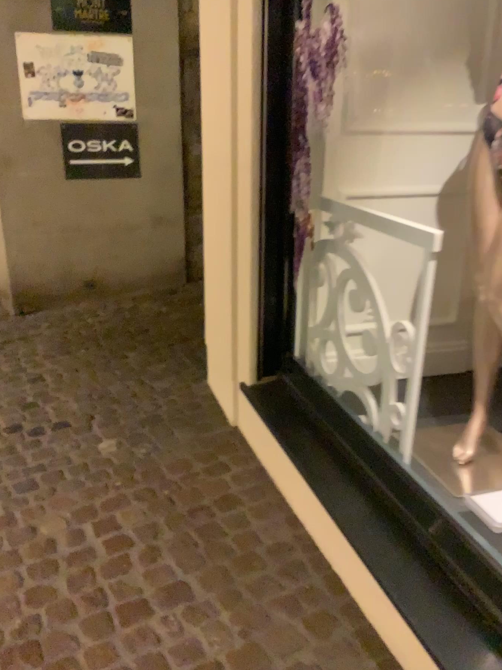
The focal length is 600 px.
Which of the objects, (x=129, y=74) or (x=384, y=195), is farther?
(x=129, y=74)

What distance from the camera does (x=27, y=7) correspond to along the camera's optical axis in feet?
13.2

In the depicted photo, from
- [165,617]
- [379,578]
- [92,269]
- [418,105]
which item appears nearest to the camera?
[379,578]

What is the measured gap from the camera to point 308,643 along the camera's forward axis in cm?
161

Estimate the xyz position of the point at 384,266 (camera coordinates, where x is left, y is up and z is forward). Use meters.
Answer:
(-0.54, 0.28, 2.42)

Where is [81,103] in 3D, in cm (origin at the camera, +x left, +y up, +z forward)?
(123, 168, 433)

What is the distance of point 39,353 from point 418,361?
2628 mm

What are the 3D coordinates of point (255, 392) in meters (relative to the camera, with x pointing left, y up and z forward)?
(-0.02, -0.24, 2.50)

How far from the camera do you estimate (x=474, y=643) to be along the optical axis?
4.38ft

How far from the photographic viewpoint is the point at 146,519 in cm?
217

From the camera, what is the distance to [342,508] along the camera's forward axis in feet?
5.93

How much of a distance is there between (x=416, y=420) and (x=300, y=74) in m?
1.65

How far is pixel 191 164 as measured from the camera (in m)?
4.87

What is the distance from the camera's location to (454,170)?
2.36m

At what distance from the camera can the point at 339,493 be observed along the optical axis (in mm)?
1859

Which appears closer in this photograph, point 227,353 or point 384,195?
point 384,195

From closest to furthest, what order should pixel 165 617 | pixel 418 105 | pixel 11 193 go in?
pixel 165 617 < pixel 418 105 < pixel 11 193

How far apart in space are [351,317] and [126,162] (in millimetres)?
2907

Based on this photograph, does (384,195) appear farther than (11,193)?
No

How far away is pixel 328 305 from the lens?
7.83 ft

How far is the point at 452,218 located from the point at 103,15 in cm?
312

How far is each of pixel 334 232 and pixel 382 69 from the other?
0.61 m

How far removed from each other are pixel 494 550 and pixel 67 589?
1.23 meters
